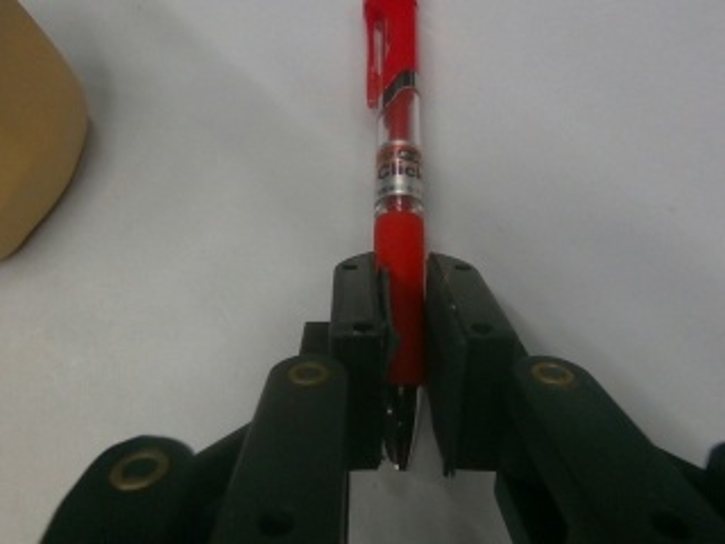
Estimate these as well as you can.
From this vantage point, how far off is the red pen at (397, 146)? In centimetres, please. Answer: 10.5 centimetres.
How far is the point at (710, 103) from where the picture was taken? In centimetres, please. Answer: 13.8 centimetres.
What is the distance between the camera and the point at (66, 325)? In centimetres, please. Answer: 11.6 centimetres.
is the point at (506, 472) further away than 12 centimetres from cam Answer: No.
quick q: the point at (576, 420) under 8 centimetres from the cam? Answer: Yes.
